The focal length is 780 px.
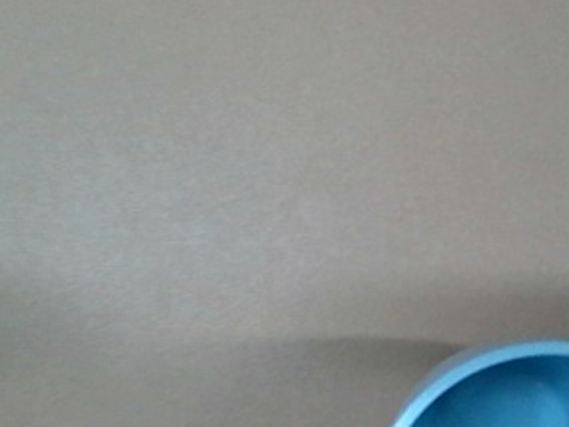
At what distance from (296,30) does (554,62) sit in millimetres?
87

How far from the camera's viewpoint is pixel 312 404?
261mm

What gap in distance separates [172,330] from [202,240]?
0.032 meters

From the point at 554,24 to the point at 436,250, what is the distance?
8.5 centimetres

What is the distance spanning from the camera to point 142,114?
277 mm

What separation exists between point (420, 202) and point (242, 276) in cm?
6.5

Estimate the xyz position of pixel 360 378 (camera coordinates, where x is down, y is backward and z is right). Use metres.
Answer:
(0.056, -0.259, 0.026)

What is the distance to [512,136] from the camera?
25.8cm

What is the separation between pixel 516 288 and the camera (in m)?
0.254

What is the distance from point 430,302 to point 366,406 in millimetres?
42

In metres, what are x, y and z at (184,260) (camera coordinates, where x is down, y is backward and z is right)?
(0.017, -0.271, -0.033)

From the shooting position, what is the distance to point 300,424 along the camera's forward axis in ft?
0.856

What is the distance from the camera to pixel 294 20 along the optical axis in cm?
27.1

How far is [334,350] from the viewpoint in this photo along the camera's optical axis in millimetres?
261

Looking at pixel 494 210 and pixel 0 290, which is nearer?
pixel 494 210

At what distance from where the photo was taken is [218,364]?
26.7cm

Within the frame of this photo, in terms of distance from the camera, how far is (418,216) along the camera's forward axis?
260 millimetres

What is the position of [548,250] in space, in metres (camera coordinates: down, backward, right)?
(0.012, -0.253, 0.089)

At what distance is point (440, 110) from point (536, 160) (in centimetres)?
3.6

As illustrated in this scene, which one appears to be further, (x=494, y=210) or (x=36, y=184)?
(x=36, y=184)
